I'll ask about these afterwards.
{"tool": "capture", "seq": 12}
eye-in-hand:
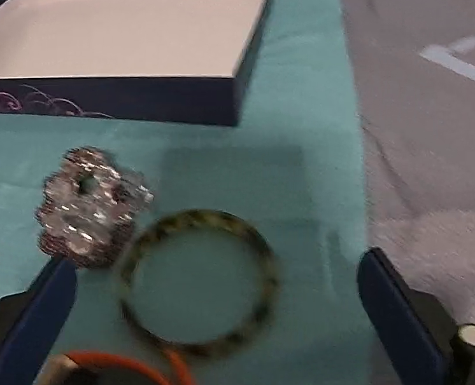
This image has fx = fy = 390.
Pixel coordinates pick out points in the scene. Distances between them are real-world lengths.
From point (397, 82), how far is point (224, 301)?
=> 15.8 centimetres
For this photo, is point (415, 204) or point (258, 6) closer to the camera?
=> Point (415, 204)
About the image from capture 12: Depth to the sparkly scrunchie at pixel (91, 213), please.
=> 15.8 centimetres
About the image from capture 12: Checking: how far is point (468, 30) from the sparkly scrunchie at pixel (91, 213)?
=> 28.0 centimetres
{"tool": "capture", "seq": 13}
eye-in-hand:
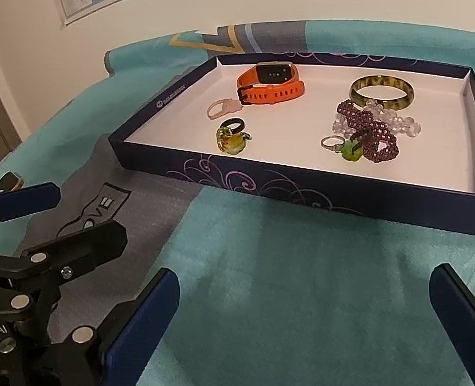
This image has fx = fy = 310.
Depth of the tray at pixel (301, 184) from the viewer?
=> 17.5 centimetres
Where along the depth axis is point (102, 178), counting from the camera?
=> 27.5 centimetres
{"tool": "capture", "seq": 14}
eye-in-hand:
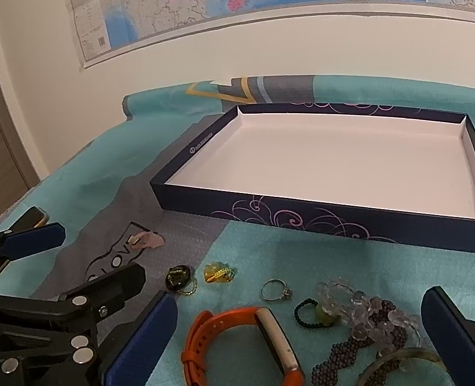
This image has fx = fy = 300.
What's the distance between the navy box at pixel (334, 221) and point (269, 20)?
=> 34.5 centimetres
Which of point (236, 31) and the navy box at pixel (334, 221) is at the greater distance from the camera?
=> Point (236, 31)
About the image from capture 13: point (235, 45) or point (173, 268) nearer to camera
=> Point (173, 268)
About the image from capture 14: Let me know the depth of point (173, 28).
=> 49.2 centimetres
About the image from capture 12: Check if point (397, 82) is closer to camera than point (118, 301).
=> No
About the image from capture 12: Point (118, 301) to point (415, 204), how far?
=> 13.0 centimetres
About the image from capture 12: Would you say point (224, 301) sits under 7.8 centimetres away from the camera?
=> No
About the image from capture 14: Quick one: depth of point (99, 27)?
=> 58.2 centimetres
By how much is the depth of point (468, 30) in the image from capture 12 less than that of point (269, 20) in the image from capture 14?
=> 16.3 centimetres
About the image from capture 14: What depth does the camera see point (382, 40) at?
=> 33.2 centimetres
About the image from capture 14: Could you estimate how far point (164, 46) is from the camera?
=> 52.6 centimetres
